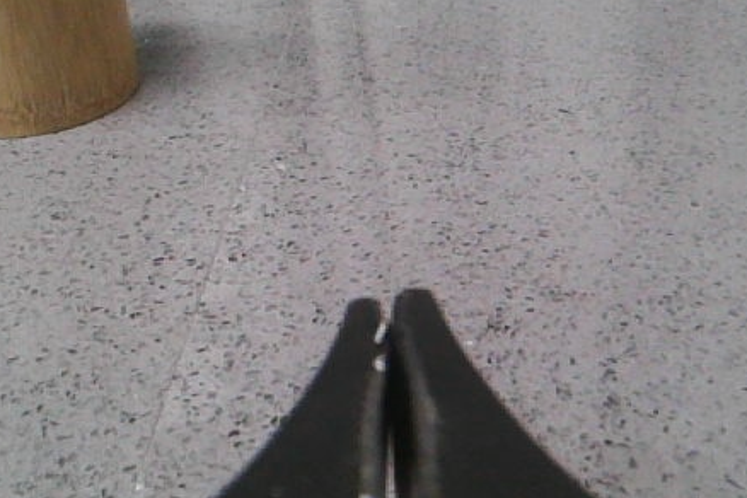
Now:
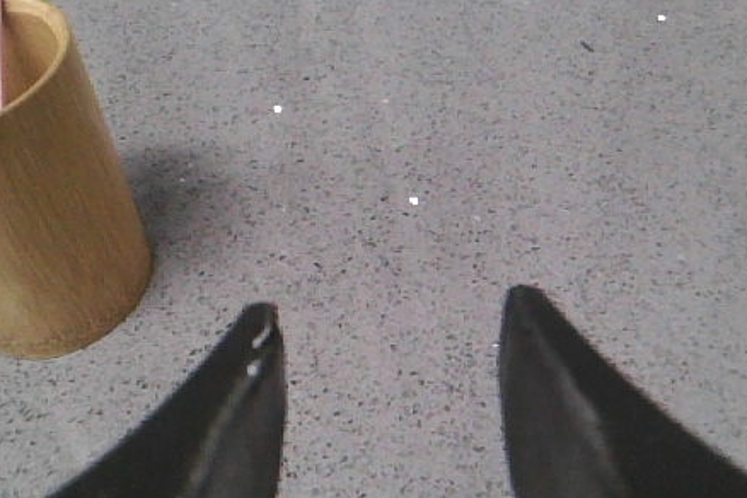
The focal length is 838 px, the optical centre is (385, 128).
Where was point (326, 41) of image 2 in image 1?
out of view
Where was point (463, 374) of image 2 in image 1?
[463, 158]
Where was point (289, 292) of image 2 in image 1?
[280, 105]
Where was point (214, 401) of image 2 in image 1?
on the gripper
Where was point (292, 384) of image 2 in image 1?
[276, 161]
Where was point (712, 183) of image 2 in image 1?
[729, 52]
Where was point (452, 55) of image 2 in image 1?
out of view
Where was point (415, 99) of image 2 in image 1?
[422, 3]
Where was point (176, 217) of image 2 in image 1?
[169, 61]
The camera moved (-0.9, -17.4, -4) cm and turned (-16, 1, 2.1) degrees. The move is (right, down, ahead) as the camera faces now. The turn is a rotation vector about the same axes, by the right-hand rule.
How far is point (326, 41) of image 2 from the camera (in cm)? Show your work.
Same point in image 1: out of view, so can't triangulate
Estimated depth: about 49.3 cm
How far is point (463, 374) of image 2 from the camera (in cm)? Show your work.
Same point in image 1: (463, 158)
Lens distortion: small
Corrected for the turn = (463, 158) rotated by (16, -1, -2.1) degrees = (447, -83)
Shift in y = -83 - 374 = -457 px
Pixels from centre = -83 - 128 = -211 px
Depth = (focal length * move down - pixels from centre * move ahead) / shift = (838 * (-17.4) - (-211) * (-4)) / (-457) = (-14581.2 - 844) / (-457) = -15425.2 / (-457) = 33.8 cm
